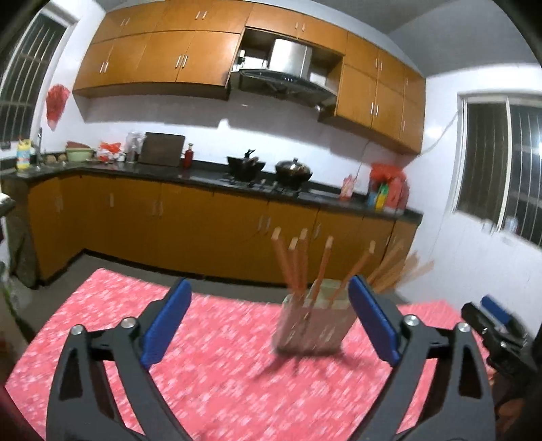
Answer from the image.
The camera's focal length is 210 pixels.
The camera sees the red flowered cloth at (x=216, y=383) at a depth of 0.246 m.
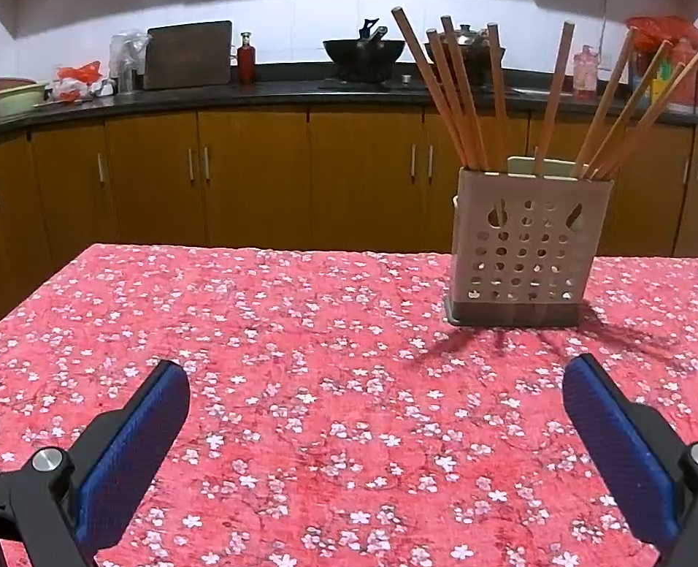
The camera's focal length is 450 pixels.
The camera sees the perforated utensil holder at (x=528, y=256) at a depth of 0.362 m.
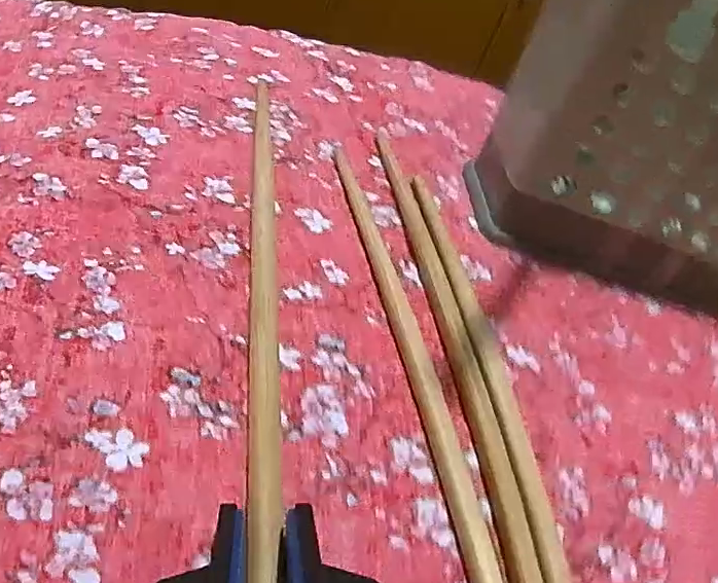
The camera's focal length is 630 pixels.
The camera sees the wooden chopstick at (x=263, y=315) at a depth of 0.166 m.
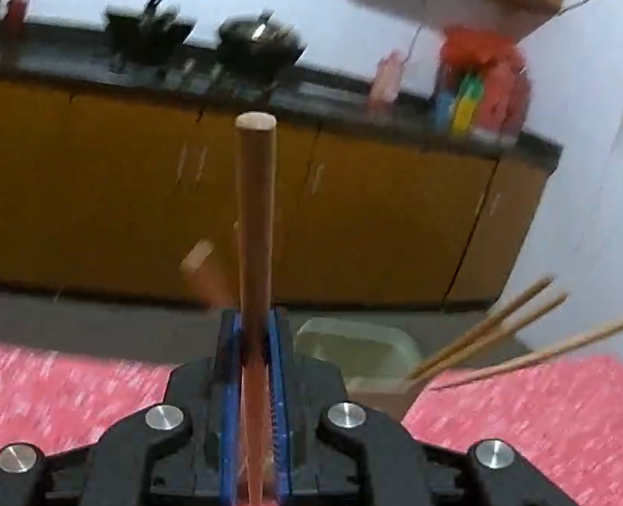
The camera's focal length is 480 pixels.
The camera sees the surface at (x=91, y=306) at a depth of 1.458 m.
